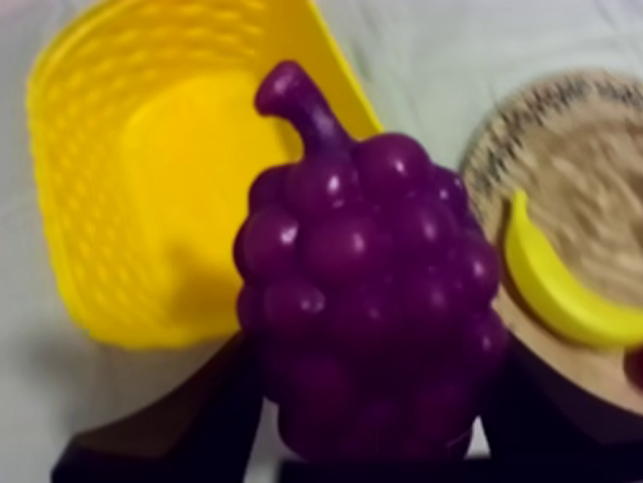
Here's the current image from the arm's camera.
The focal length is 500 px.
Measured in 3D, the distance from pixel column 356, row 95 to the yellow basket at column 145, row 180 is 0.191 metres.
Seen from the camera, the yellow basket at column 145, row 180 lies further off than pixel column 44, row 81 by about 0.088 metres.
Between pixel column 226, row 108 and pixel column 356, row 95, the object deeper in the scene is pixel column 226, row 108.
